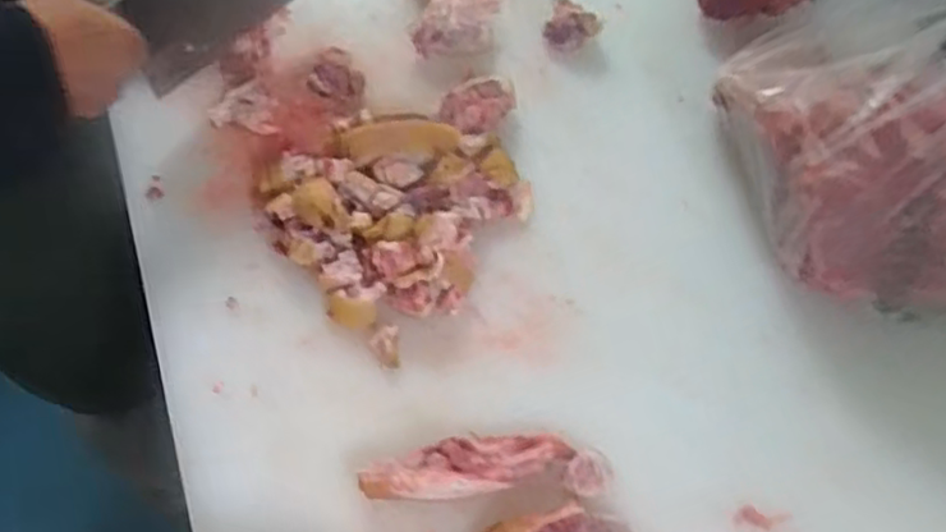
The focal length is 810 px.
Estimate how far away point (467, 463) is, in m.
0.590
